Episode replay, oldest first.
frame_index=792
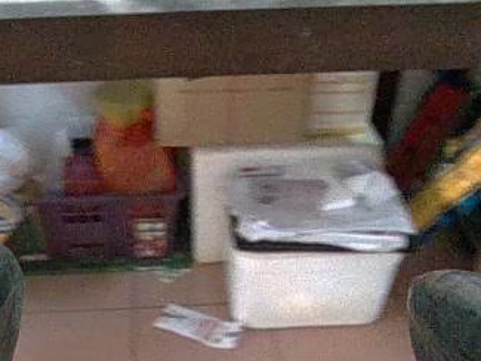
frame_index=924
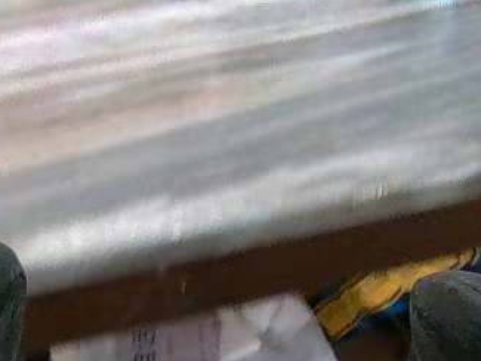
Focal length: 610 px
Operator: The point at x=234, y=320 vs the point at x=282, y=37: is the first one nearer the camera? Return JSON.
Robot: {"result": false}
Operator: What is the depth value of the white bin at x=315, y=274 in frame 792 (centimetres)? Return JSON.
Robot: {"result_cm": 106.0}
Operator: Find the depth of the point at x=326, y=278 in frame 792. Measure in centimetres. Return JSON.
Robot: {"result_cm": 107.1}
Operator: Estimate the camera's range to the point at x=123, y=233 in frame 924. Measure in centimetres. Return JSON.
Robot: {"result_cm": 24.0}
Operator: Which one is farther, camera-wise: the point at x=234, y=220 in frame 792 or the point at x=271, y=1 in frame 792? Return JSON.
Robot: {"result": "point at x=234, y=220 in frame 792"}
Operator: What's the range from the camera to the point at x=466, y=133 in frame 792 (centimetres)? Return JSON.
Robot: {"result_cm": 111.9}
